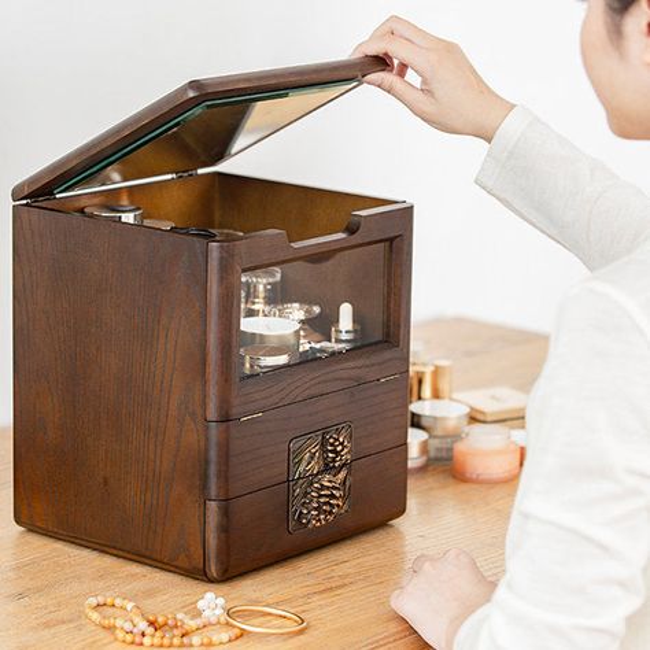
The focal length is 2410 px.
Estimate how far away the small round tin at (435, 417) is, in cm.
229.4
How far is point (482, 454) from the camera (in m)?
2.23
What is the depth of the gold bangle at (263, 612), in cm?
188.6
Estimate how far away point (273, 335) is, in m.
1.97
